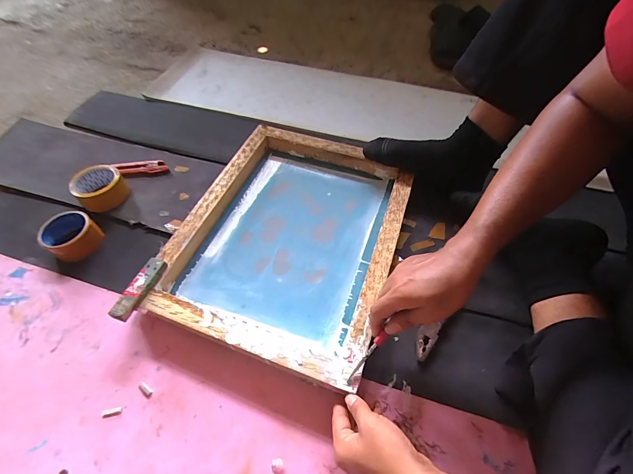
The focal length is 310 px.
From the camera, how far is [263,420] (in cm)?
42.4

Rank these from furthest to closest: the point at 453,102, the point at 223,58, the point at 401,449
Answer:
the point at 223,58, the point at 453,102, the point at 401,449

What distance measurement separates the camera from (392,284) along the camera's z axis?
398mm

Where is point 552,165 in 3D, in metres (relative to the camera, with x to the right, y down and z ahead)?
(0.262, -0.079, 0.348)

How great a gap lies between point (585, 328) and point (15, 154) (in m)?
1.12

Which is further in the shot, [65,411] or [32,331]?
[32,331]

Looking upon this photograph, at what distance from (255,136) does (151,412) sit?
543 mm

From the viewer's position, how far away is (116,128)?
801mm

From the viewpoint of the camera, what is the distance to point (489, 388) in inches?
17.15

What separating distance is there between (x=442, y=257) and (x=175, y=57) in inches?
39.28

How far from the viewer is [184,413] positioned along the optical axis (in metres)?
0.43

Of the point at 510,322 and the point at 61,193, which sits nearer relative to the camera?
the point at 510,322

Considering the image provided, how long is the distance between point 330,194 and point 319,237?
11.2 centimetres

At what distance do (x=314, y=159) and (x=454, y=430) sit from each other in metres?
0.55

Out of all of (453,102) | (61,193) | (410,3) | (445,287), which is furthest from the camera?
(410,3)

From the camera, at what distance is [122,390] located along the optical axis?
1.471ft

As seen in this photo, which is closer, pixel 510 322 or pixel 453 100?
pixel 510 322

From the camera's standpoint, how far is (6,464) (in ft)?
1.29

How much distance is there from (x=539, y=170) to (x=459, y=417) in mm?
331

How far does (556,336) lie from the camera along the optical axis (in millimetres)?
419

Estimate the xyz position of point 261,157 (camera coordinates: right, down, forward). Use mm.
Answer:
(-124, -176, 696)

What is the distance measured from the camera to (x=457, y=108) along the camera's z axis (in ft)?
2.63

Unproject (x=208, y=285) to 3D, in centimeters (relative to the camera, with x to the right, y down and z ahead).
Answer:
(-18.3, 8.2, 53.0)
